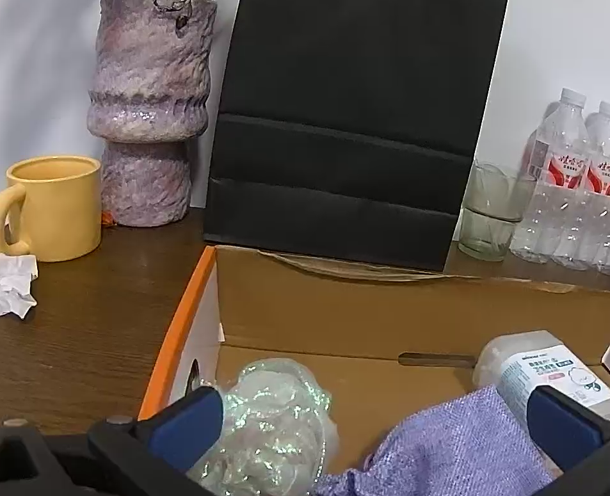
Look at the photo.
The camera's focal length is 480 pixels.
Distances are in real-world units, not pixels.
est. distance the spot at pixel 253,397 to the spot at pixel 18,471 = 0.12 m.
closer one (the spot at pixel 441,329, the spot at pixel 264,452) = The spot at pixel 264,452.
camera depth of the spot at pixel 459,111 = 0.43 m.
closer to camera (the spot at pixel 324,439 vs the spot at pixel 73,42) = The spot at pixel 324,439.
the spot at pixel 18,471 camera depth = 0.08 m.
